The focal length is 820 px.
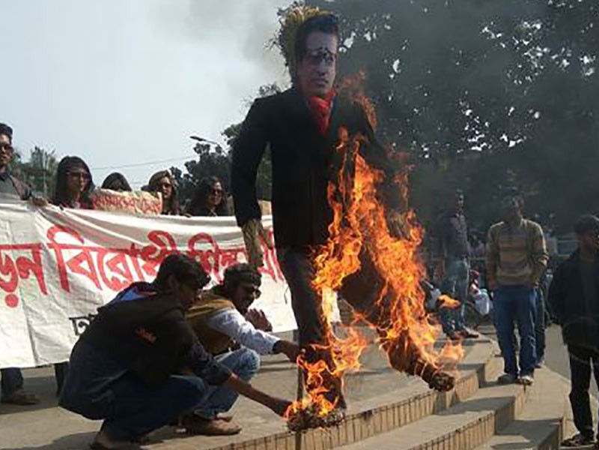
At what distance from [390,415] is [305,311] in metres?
1.86

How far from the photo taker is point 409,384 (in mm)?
6225

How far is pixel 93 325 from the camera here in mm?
4244

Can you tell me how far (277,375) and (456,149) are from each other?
16444mm

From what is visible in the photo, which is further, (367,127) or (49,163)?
(49,163)

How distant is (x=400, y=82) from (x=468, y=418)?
16.1 meters

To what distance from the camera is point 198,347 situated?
408 centimetres

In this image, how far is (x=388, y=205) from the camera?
4003mm

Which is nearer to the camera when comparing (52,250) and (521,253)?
(52,250)

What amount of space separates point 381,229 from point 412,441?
162 centimetres

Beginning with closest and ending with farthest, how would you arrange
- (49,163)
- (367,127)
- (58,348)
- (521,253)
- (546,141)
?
(367,127), (58,348), (521,253), (546,141), (49,163)

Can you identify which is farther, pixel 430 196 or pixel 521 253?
pixel 430 196

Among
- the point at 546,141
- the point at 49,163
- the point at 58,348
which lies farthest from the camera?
the point at 49,163

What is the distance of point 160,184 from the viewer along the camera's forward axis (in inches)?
289

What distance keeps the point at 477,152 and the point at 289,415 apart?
64.8 feet

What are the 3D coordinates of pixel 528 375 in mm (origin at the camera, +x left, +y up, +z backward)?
(-2037, -1332, -7293)

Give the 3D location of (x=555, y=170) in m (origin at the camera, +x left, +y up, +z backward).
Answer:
(-6.46, 1.37, -20.69)

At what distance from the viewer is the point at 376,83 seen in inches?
787

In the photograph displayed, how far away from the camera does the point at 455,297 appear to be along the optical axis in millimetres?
9200

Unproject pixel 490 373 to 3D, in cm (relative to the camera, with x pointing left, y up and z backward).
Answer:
(-178, -138, -766)

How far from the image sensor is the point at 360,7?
20966 millimetres

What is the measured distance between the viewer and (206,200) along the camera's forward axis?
722 centimetres

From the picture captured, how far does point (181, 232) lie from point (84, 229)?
0.96 m
